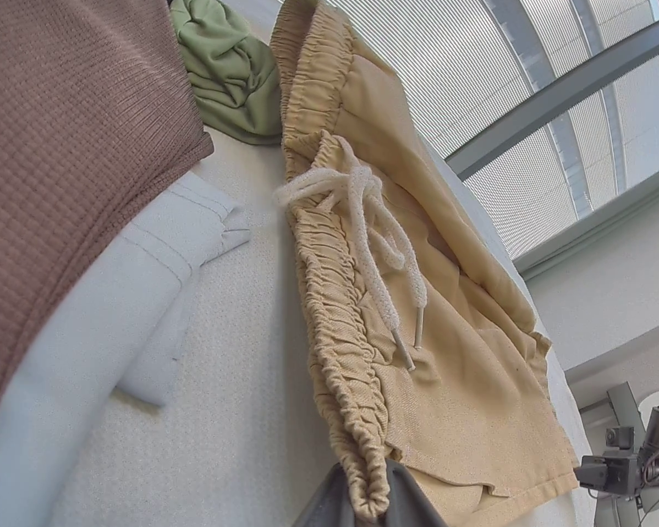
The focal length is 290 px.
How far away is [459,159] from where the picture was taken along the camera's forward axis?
136.2cm

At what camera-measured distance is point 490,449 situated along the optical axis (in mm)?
135

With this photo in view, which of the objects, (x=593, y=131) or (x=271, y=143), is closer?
(x=271, y=143)

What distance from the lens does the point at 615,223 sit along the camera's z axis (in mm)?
1438

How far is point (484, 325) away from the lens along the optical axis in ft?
0.749

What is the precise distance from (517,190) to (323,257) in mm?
1795

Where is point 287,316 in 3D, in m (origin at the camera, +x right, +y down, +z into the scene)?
(-0.017, 0.021, 0.114)

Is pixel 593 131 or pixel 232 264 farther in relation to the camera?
pixel 593 131

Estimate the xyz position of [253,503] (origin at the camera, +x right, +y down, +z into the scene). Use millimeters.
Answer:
(-24, 67, 63)

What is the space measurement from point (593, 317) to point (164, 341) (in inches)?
90.06

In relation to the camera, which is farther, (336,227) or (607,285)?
(607,285)

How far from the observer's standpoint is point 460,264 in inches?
8.70

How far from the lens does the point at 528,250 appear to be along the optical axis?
1831mm

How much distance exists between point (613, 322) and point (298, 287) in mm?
2240

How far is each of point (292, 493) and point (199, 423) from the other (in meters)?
0.036

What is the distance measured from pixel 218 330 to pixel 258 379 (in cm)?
2.1

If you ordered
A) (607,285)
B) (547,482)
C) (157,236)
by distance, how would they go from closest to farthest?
(157,236), (547,482), (607,285)

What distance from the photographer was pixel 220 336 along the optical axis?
9.1 centimetres

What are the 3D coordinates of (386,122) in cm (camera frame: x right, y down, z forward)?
(3.1, -8.2, 15.7)

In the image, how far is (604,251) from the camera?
1481 mm

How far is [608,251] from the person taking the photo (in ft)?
4.785

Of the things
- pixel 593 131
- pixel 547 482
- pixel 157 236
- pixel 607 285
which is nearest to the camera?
pixel 157 236

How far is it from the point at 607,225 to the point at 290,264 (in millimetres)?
2382
